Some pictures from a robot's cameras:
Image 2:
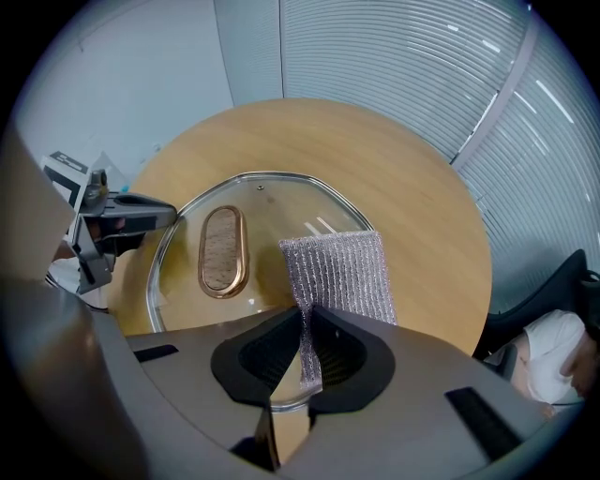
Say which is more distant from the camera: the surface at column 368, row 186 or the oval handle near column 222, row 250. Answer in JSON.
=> {"result": "surface at column 368, row 186"}
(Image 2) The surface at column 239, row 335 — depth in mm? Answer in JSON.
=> {"result_mm": 61}
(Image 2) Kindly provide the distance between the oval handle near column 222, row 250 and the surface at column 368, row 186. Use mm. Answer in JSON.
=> {"result_mm": 234}
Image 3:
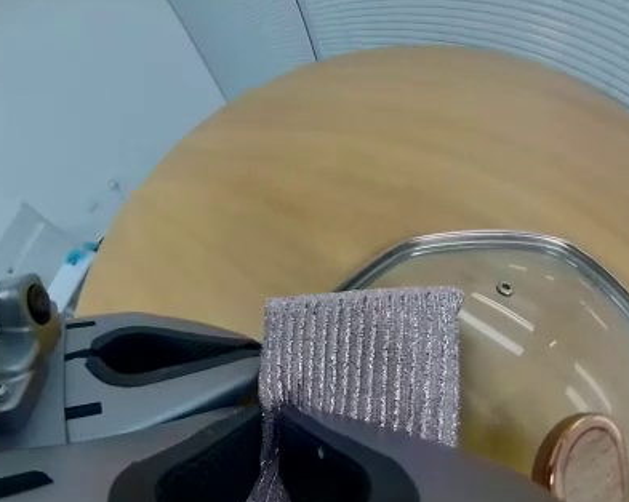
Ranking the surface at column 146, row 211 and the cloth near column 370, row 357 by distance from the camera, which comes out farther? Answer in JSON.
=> {"result": "surface at column 146, row 211"}
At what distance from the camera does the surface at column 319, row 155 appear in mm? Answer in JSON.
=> {"result_mm": 272}
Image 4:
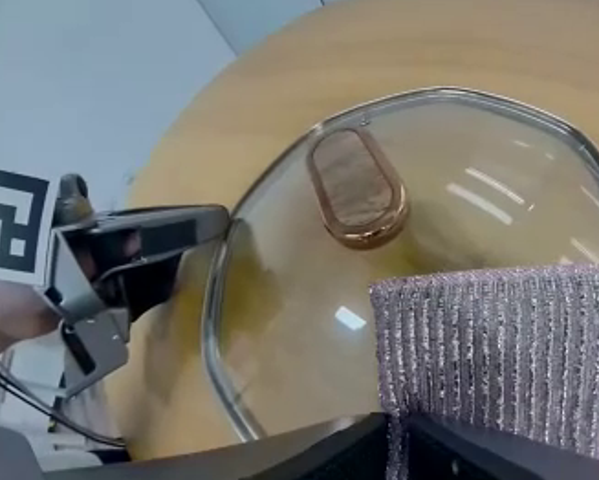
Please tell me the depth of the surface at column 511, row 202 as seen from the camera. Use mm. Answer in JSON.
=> {"result_mm": 137}
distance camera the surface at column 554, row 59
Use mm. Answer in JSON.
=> {"result_mm": 180}
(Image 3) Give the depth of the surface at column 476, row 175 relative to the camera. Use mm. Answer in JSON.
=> {"result_mm": 209}
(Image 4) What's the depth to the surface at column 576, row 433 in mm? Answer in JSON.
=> {"result_mm": 53}
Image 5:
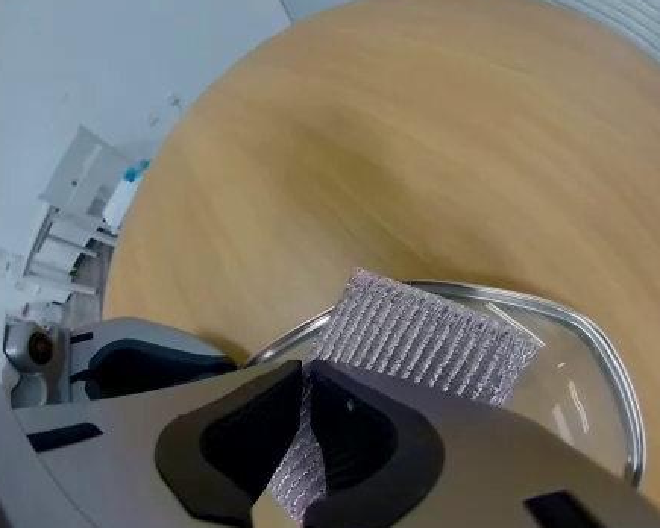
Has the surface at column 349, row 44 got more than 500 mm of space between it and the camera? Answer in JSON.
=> {"result": false}
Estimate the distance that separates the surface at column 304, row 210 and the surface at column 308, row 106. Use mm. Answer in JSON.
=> {"result_mm": 136}
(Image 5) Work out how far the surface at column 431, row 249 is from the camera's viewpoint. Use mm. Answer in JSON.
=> {"result_mm": 144}
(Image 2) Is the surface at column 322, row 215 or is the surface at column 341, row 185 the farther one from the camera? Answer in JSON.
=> {"result": "surface at column 341, row 185"}
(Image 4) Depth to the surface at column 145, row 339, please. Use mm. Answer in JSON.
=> {"result_mm": 274}
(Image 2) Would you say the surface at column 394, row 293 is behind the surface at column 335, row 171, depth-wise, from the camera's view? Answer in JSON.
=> {"result": false}
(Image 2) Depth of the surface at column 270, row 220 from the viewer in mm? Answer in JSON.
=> {"result_mm": 182}
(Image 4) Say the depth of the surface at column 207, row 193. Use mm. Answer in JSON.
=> {"result_mm": 335}
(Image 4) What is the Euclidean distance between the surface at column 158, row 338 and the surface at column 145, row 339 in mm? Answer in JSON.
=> {"result_mm": 26}
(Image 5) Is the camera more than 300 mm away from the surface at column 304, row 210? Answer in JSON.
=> {"result": false}
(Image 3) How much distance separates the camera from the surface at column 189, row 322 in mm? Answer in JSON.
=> {"result_mm": 125}
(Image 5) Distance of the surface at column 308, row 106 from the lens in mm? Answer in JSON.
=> {"result_mm": 221}
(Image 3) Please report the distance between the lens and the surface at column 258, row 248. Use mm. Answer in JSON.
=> {"result_mm": 209}
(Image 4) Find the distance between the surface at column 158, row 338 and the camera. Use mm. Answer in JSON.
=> {"result_mm": 261}
